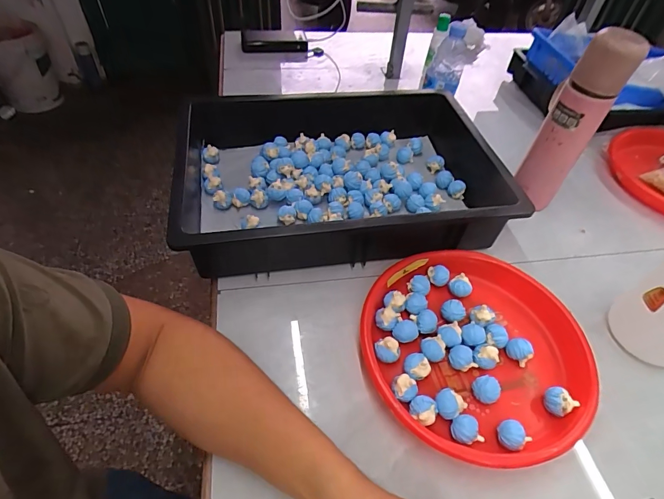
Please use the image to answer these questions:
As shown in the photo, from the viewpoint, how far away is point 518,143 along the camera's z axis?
3.113 ft

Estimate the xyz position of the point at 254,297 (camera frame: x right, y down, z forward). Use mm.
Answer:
(-98, 61, 497)

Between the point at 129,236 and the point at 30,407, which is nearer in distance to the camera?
the point at 30,407

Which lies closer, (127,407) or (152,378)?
(152,378)

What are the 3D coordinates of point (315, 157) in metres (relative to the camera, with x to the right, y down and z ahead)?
(-0.026, -0.145, 0.619)

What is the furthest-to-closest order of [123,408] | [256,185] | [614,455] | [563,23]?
[123,408] > [563,23] > [256,185] > [614,455]

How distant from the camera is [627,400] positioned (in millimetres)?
432

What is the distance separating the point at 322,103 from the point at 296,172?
0.130 m

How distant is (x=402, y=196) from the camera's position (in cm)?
59.3

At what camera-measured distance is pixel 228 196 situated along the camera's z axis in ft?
1.877

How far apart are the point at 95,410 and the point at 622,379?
3.940 feet

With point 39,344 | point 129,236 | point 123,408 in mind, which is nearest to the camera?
point 39,344

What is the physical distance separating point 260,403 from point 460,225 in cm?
31.7

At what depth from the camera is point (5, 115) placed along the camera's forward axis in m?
1.764

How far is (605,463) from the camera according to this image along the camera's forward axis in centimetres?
39.0

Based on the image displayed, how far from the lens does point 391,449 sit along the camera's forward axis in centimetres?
39.0

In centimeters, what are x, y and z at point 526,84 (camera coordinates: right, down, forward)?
(43.0, -36.4, 86.6)

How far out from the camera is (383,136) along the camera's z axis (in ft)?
2.269

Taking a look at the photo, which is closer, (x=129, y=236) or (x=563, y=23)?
(x=563, y=23)

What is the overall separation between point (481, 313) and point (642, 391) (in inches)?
7.53

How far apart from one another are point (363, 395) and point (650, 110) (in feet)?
2.529

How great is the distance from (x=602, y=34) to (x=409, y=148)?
28.9 centimetres

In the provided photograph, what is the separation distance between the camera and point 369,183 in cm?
60.3
